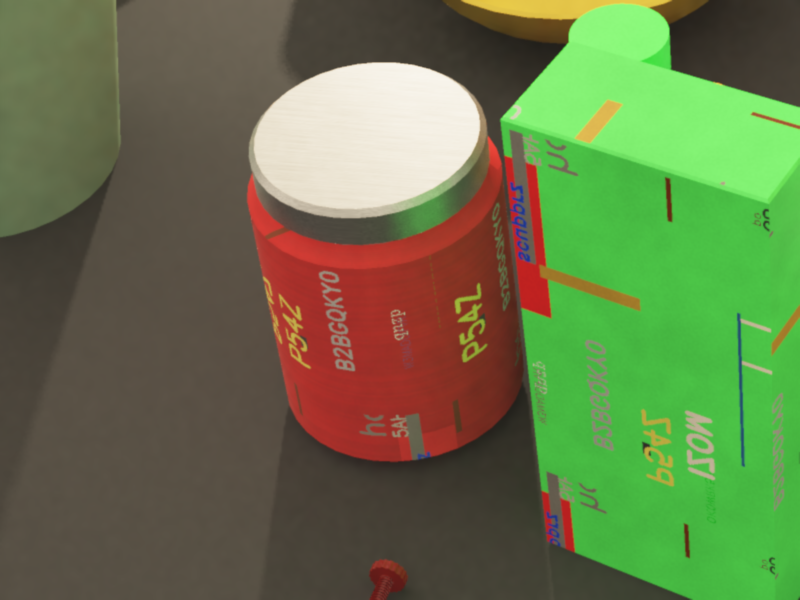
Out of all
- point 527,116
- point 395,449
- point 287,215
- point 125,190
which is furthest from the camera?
point 125,190

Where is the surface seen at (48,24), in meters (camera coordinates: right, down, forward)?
(-0.123, -0.097, 0.871)

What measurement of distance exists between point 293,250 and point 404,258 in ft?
0.12

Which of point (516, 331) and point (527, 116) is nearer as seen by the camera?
point (527, 116)

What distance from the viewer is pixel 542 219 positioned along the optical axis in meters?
0.69

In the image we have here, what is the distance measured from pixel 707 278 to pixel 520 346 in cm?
17.1

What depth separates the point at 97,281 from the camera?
2.992 feet

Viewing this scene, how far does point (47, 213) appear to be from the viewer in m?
0.94

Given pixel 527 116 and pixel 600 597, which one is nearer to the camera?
pixel 527 116

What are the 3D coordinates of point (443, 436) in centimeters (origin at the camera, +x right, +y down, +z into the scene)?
(1.4, 4.5, 81.6)

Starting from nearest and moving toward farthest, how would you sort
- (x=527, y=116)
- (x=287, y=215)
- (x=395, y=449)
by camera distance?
1. (x=527, y=116)
2. (x=287, y=215)
3. (x=395, y=449)

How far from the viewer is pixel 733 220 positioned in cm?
65.0

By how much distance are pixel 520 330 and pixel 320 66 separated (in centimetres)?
17.7

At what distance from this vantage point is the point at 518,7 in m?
1.00

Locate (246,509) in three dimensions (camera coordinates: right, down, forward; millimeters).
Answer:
(-51, 69, 821)

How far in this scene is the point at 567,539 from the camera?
78.8 centimetres

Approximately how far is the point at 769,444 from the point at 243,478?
0.20m

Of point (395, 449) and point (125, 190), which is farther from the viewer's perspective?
point (125, 190)

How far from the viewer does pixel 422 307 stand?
0.78 m

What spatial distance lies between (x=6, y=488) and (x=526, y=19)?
266 millimetres

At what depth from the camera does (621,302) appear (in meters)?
0.70

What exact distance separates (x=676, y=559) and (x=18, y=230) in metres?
0.31

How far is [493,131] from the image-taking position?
94.9 cm
